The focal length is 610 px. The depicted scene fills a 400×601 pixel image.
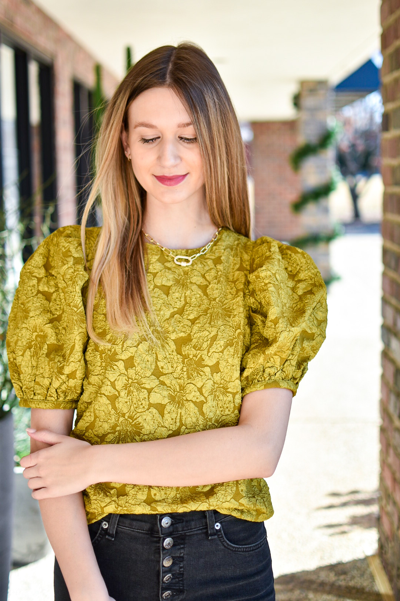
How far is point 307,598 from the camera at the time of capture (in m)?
2.36

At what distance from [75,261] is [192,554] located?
671mm

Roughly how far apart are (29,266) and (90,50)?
5939 millimetres

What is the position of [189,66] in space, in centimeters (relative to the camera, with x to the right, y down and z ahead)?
(-2, -52, 138)

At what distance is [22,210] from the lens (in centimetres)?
468

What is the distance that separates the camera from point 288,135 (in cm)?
1472

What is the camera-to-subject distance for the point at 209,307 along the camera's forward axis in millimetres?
1370

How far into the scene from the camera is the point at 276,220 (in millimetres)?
14734

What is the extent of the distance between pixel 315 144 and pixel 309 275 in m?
8.45

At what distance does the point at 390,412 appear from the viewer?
2197 mm

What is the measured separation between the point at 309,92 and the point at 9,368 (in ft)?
29.6

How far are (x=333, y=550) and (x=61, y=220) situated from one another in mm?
4070

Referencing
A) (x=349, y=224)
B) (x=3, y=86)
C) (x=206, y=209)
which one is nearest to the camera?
(x=206, y=209)

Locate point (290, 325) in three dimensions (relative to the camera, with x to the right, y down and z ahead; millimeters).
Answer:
(192, 54, 1307)

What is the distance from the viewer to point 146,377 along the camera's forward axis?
1285 millimetres

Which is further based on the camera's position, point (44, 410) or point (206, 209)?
point (206, 209)

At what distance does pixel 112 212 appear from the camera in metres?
1.48

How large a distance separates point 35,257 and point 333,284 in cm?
842

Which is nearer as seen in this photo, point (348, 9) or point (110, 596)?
point (110, 596)

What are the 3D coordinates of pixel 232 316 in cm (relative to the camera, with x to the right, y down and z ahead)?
(7, 4, 135)

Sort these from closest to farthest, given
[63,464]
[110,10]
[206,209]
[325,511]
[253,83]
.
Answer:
[63,464], [206,209], [325,511], [110,10], [253,83]

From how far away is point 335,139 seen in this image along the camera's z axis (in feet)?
31.2
